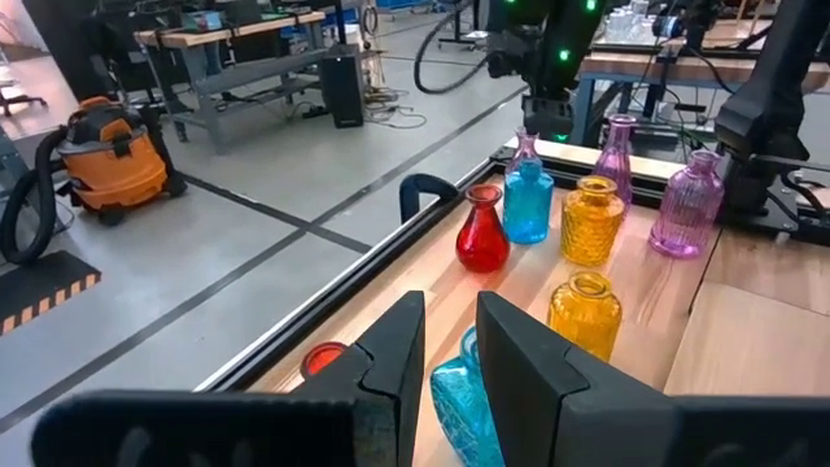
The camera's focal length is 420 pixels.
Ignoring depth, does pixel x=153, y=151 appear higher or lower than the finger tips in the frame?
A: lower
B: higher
B
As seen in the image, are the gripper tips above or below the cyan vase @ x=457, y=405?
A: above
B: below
A
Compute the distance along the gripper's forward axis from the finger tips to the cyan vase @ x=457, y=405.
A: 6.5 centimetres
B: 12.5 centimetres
B
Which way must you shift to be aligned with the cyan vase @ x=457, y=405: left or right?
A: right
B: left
A
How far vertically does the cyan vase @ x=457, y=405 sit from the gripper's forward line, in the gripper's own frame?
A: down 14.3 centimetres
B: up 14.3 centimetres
A
